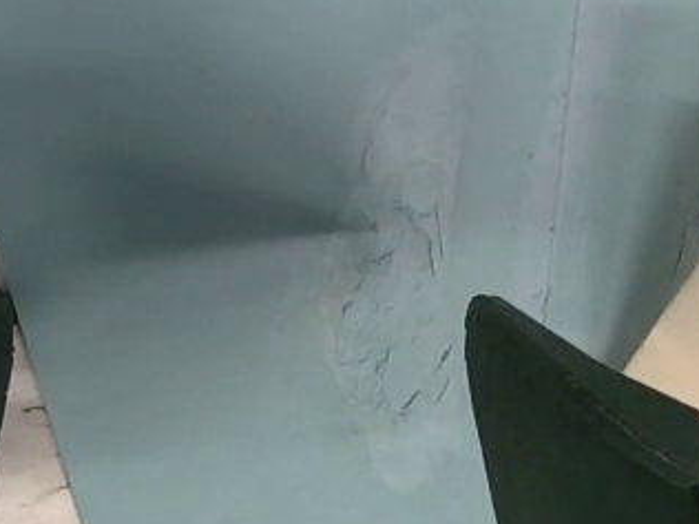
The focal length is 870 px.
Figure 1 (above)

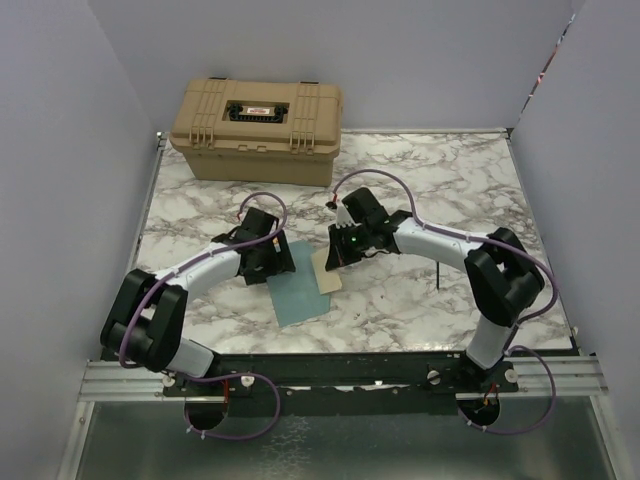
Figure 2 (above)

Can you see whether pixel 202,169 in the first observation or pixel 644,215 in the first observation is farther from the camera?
pixel 644,215 in the first observation

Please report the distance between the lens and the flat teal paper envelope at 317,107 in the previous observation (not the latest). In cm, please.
15.1

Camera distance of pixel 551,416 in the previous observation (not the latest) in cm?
10.8

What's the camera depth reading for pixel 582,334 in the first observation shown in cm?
21.2

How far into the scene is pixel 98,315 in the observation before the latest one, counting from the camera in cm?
15.7

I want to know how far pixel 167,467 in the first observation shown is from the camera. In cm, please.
18.4

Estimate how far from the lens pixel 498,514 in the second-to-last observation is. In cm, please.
13.4

